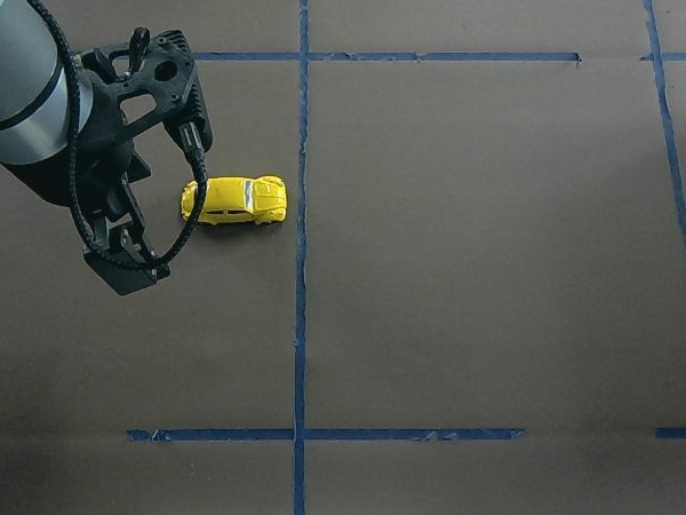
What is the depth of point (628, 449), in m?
0.76
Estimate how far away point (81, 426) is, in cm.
75.8
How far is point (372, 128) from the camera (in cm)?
86.8
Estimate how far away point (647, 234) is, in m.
0.83
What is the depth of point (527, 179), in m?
0.85
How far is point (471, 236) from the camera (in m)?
0.83
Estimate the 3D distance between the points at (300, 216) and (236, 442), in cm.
22.8
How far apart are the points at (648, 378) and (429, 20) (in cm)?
44.2
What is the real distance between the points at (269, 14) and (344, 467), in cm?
49.2
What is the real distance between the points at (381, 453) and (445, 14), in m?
0.48
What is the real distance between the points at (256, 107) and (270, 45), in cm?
7.7
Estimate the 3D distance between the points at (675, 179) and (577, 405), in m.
0.26
